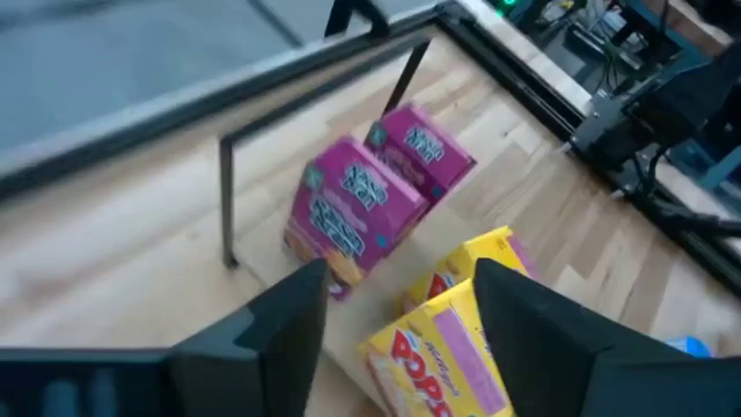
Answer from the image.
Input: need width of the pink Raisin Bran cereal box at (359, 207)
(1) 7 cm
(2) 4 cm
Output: 1
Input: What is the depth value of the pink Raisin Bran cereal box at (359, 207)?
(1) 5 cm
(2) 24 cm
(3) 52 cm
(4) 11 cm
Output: 2
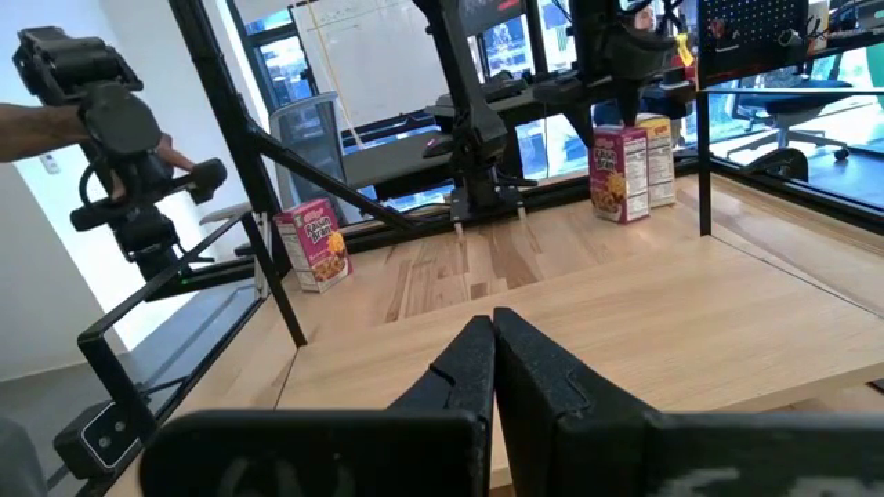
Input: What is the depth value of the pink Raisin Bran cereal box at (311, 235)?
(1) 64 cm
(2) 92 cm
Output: 1
